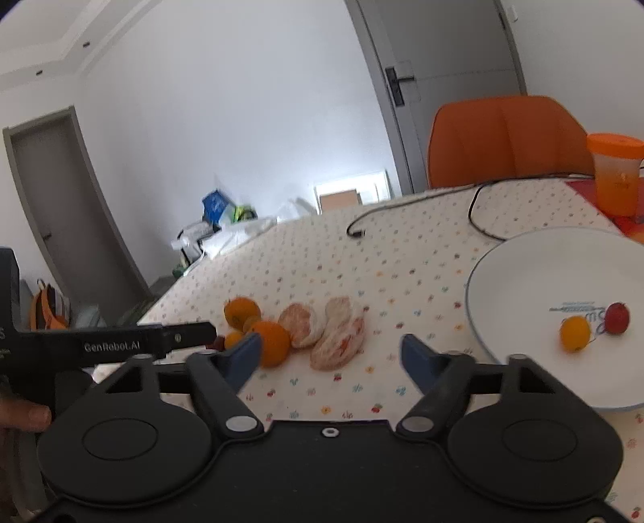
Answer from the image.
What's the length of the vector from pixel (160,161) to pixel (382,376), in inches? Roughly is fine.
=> 97in.
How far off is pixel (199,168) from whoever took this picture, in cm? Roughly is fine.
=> 199cm.
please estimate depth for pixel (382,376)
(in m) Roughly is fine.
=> 0.22m.
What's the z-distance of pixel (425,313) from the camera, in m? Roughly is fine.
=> 0.26m.
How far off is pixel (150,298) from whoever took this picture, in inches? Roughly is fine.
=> 95in.
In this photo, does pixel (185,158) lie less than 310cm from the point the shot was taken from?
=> Yep.
